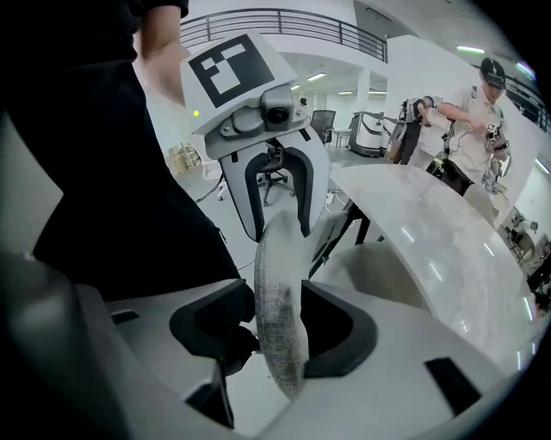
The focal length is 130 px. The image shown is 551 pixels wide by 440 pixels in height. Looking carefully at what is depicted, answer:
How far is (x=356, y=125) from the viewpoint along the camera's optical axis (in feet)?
8.18

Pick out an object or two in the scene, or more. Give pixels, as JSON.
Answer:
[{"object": "railed gallery", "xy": [283, 21]}]

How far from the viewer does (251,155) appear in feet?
0.38

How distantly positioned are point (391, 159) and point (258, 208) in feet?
13.78

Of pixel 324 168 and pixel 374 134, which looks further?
pixel 374 134

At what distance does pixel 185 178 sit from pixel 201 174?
1.371 ft

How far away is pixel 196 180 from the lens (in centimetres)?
238.6

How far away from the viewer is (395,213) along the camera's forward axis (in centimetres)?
22.9

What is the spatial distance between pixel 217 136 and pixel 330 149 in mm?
3712

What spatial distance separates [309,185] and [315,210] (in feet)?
0.09

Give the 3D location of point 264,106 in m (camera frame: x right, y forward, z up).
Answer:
(-0.008, 0.081, 0.086)

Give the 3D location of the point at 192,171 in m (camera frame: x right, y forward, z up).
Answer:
(-2.108, 2.860, 1.190)

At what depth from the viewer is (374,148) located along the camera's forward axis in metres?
2.57

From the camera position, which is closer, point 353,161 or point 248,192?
point 248,192

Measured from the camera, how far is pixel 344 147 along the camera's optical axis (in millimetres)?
3241

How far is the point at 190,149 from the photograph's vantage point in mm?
3212

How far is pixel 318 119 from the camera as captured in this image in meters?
2.06

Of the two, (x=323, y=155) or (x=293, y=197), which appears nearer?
(x=323, y=155)
